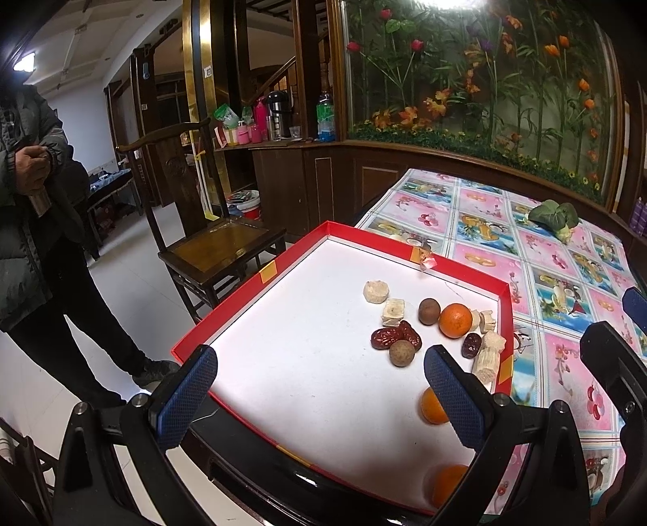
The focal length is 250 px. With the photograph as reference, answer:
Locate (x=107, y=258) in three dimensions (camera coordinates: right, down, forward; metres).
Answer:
(-2.290, -0.165, 1.948)

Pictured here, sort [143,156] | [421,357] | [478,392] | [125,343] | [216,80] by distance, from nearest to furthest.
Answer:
1. [478,392]
2. [421,357]
3. [125,343]
4. [216,80]
5. [143,156]

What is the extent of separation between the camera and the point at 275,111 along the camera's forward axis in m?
1.486

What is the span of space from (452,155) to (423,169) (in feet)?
0.610

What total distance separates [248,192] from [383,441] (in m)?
1.978

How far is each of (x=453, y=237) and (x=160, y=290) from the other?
1.764m

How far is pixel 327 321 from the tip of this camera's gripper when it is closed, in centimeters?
10.9

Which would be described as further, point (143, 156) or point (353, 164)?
point (143, 156)

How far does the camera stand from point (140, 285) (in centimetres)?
156.3

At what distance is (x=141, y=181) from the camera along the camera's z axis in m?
0.734

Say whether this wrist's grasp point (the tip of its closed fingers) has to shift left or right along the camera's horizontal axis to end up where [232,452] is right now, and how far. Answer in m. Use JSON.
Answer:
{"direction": "left", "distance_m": 0.063}

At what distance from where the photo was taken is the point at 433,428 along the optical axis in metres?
0.149

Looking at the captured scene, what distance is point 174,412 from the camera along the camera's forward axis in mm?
63

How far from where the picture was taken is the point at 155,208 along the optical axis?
295.9 cm

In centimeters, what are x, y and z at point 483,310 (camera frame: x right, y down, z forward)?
(17.0, 3.9, 22.0)

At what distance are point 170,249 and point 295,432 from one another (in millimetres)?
1018

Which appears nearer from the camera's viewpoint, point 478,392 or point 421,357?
point 478,392

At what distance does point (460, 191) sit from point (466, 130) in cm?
87.3

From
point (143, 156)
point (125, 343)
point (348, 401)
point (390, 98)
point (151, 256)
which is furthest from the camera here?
point (143, 156)

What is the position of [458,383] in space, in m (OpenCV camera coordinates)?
(0.051, 0.040, 0.075)

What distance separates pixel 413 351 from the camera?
188 mm

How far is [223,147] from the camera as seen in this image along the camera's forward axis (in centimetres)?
162.4

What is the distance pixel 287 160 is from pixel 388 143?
2.026ft

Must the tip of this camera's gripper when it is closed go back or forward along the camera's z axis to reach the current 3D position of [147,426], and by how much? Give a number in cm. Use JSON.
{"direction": "back", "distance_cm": 8.0}

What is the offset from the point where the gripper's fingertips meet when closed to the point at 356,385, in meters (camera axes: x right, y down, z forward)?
(0.028, 0.054, 0.054)

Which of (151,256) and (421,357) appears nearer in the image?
(421,357)

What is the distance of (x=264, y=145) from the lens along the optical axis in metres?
1.439
